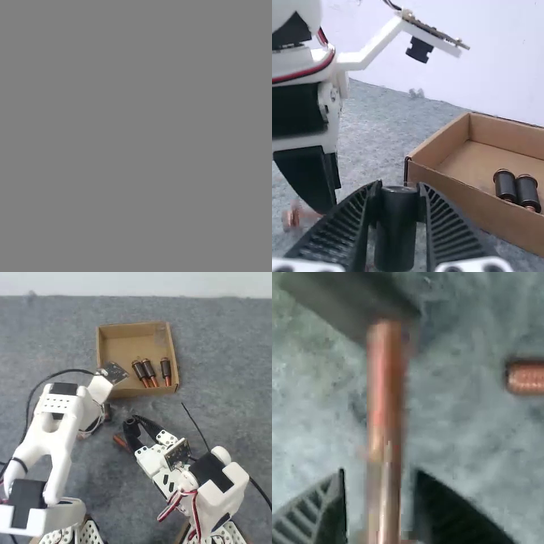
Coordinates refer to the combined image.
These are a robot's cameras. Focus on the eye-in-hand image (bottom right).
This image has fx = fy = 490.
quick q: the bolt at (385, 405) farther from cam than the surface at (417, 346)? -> No
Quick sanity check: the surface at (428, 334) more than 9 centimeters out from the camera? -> Yes
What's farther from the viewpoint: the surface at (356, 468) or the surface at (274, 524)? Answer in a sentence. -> The surface at (356, 468) sits farther back.
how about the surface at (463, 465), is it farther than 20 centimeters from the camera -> No
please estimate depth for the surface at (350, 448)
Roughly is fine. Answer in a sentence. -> I'd estimate 16 centimeters.
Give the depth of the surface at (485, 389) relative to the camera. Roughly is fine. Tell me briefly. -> 15 centimeters, roughly.
